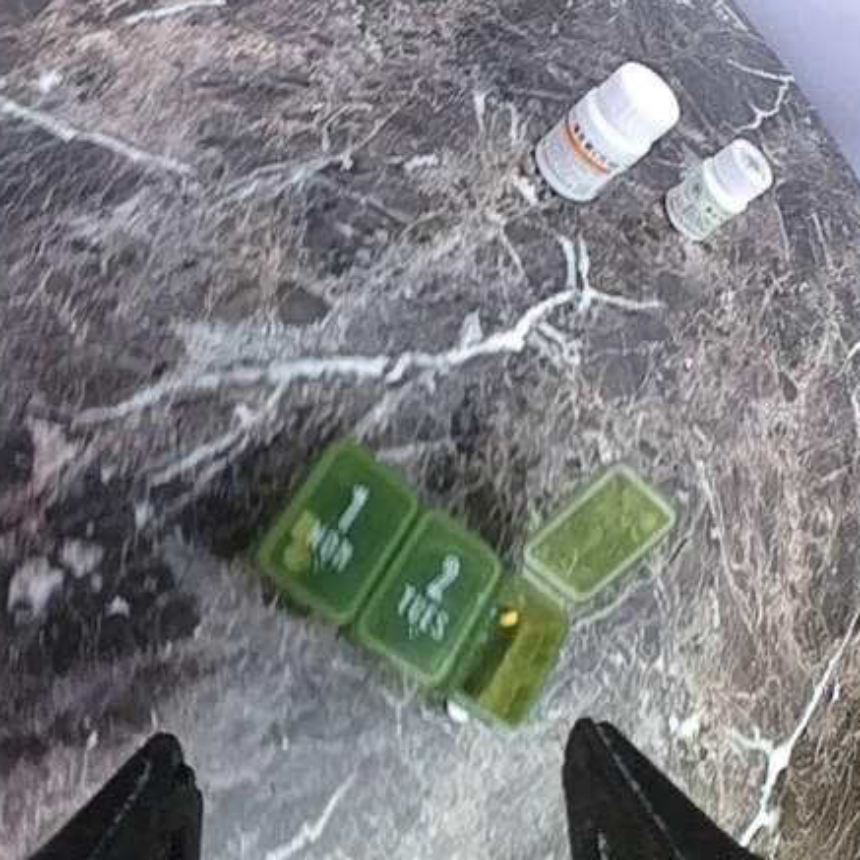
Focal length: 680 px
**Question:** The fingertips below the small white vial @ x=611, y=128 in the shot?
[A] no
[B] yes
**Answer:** [B]

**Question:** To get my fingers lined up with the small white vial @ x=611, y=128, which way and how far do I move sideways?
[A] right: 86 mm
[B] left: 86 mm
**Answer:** [A]

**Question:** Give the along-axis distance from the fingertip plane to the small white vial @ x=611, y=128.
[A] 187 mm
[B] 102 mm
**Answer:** [A]

